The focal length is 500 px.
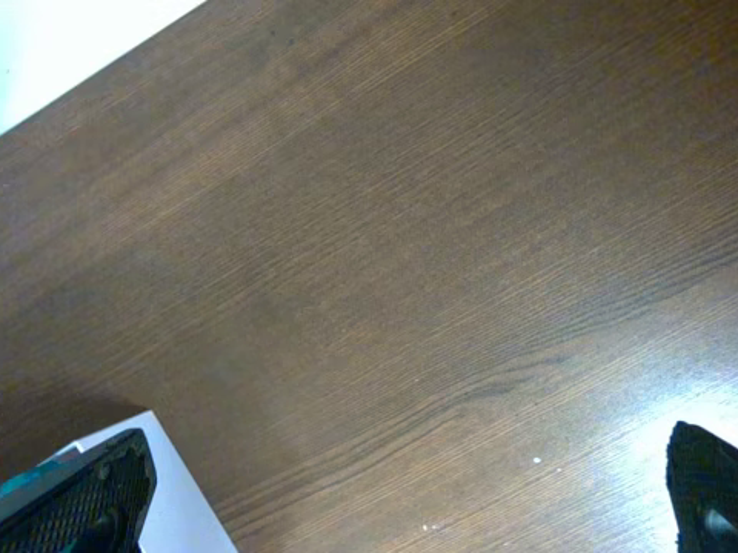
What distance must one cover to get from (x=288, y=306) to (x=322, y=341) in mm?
41

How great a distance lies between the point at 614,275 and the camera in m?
0.390

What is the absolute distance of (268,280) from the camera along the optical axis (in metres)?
0.428

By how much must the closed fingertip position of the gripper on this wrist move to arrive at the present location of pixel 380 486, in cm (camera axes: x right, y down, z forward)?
(0.6, 13.8, 31.6)

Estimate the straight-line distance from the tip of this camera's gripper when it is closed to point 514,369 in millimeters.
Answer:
326

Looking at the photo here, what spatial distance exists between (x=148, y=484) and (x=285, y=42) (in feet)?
1.379

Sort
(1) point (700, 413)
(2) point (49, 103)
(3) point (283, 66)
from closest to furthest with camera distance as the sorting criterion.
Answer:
(1) point (700, 413) → (3) point (283, 66) → (2) point (49, 103)

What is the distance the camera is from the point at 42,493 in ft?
0.232

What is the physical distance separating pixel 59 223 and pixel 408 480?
379 mm

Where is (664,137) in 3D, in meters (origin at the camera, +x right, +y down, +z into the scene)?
(0.238, -0.112, 0.387)

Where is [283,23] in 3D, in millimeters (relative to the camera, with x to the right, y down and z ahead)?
(-73, -219, 433)

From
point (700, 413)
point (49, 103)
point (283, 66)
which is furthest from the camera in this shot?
point (49, 103)

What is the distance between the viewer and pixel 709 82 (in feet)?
1.259

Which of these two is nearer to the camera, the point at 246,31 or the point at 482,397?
the point at 482,397

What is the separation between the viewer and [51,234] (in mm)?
456

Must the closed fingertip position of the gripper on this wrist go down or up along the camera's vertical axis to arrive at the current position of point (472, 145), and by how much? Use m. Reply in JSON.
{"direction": "up", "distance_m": 0.143}

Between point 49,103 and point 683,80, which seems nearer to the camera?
point 683,80

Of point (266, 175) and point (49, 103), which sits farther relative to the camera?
point (49, 103)

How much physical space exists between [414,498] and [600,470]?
0.494 feet

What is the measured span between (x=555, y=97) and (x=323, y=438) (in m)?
0.340

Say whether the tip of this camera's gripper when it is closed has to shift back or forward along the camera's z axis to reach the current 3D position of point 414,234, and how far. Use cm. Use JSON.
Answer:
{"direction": "forward", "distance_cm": 31.7}

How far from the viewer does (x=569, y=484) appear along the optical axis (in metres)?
0.390

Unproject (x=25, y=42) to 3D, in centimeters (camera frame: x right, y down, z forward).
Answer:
(-26.7, -18.3, 39.7)

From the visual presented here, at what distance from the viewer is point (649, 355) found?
1.261ft

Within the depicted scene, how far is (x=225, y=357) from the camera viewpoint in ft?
1.414

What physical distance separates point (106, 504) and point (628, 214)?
1.334 ft

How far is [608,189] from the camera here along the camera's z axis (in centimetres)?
39.2
